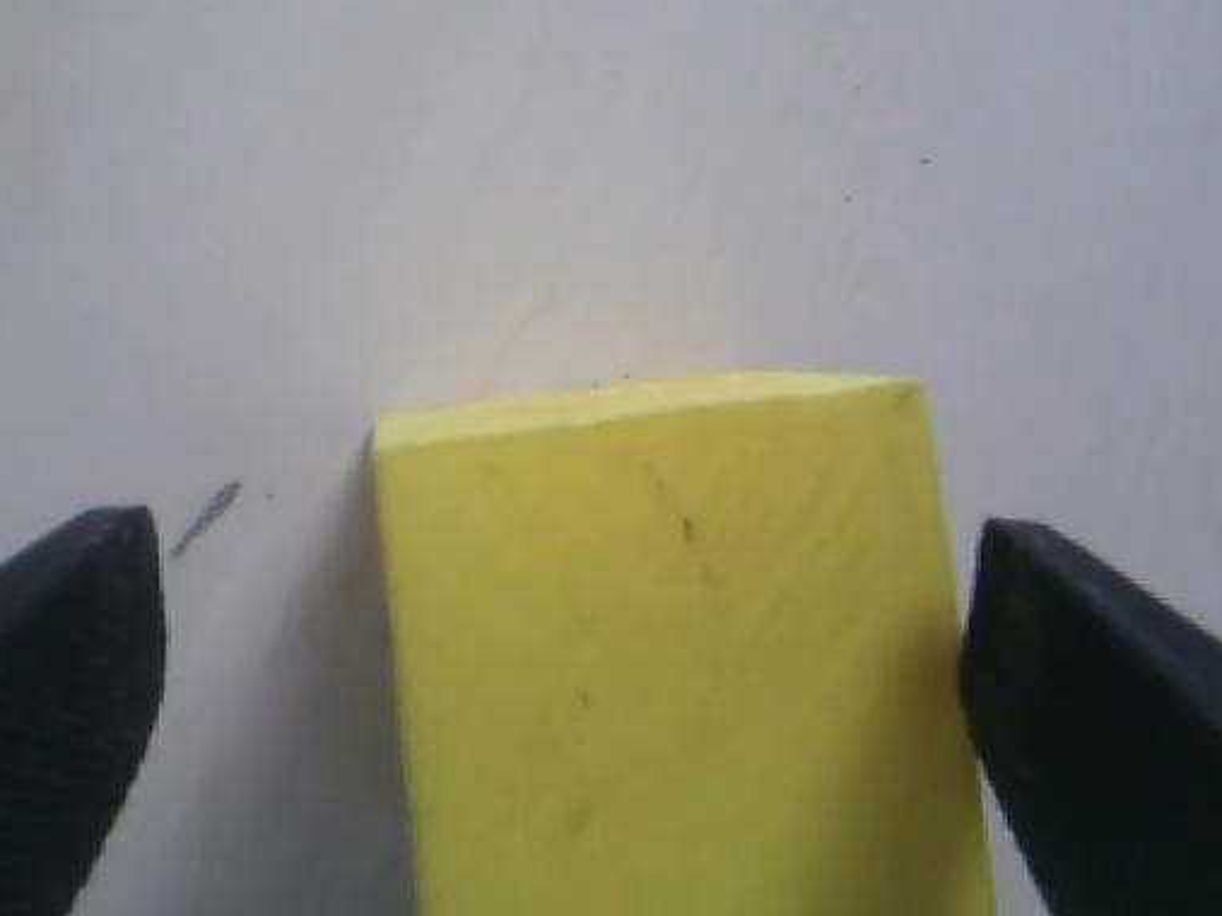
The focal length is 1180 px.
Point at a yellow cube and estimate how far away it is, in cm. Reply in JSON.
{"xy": [676, 603], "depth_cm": 11.9}
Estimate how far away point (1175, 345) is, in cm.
19.7
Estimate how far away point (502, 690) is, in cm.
11.6
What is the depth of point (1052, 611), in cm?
10.1
